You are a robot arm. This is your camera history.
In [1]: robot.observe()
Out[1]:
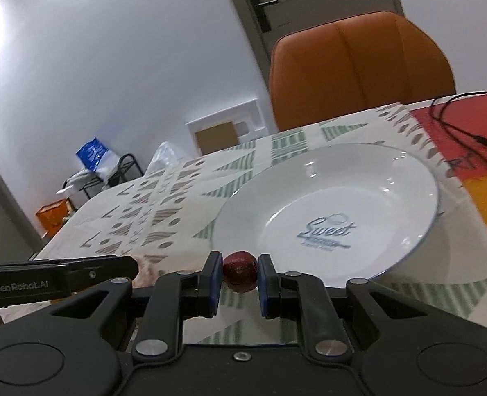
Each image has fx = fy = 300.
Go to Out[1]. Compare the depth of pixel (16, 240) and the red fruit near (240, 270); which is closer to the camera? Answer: The red fruit near (240, 270)
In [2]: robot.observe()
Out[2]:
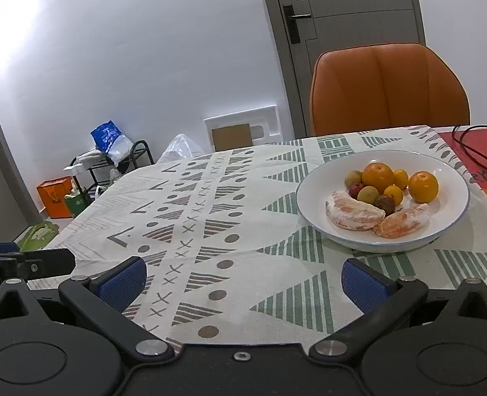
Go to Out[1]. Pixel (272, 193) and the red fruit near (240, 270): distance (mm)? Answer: 208 mm
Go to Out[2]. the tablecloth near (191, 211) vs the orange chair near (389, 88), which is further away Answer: The orange chair
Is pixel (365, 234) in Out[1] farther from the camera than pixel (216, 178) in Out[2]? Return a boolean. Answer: False
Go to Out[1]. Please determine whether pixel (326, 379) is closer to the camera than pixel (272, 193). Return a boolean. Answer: True
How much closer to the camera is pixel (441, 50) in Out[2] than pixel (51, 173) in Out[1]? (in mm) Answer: 995 mm
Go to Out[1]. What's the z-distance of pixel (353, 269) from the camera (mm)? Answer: 223 mm
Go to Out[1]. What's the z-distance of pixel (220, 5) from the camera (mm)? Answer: 1418 mm
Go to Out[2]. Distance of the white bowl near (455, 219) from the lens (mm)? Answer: 240 mm
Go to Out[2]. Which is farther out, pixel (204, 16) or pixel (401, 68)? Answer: Pixel (204, 16)
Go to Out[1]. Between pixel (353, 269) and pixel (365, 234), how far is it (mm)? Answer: 42 mm
